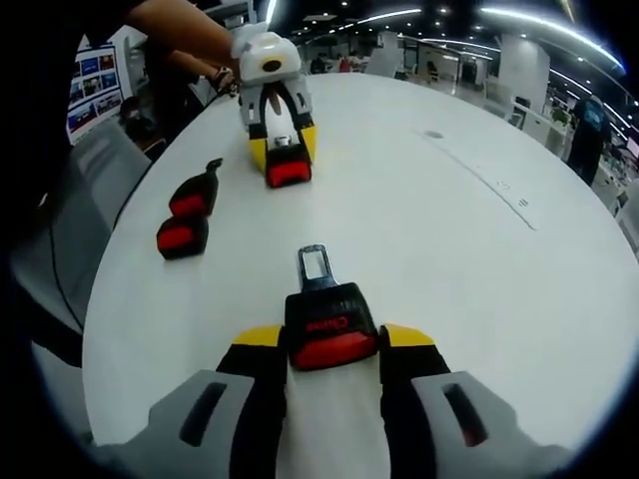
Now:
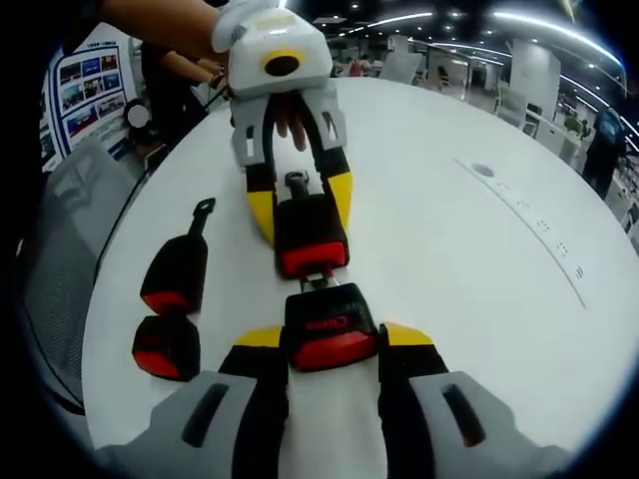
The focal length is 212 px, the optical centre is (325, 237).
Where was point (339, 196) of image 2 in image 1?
[309, 141]
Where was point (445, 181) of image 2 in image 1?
[396, 141]
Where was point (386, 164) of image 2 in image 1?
[350, 133]
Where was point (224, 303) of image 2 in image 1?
[229, 208]
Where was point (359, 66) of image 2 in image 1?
[349, 62]
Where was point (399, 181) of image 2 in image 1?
[358, 142]
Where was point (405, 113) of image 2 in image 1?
[378, 100]
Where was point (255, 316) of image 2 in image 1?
[249, 210]
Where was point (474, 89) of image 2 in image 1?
[465, 84]
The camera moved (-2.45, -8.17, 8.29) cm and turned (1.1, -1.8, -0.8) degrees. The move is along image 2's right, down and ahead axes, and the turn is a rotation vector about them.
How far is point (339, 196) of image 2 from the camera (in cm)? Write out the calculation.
In image 1: (309, 141)
Lens distortion: too large to triangulate
Depth ≈ 17.0 cm
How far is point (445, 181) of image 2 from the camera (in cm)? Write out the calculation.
In image 1: (396, 141)
Lens distortion: too large to triangulate
Depth ≈ 23.9 cm
